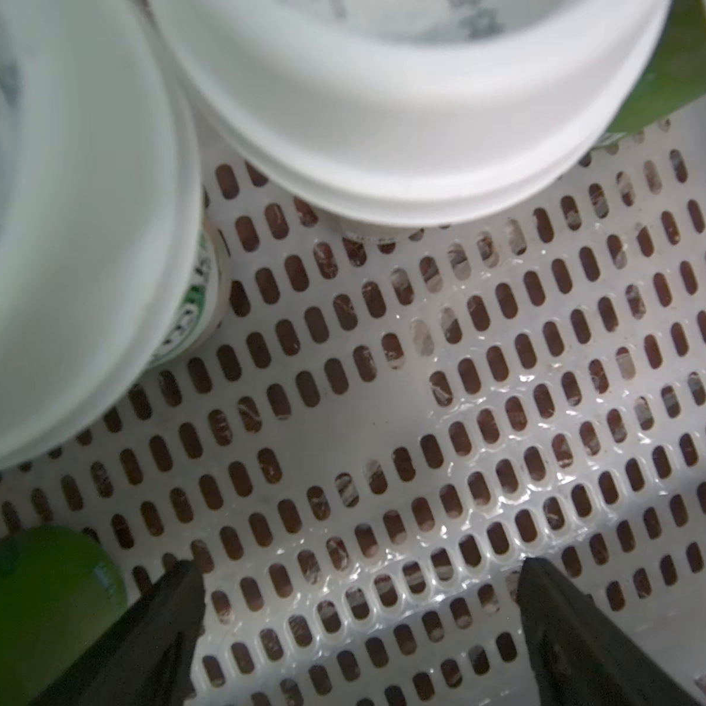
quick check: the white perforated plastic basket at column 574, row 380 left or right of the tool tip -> right
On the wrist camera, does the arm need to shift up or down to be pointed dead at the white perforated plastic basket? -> up
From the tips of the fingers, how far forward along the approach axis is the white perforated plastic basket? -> approximately 46 millimeters
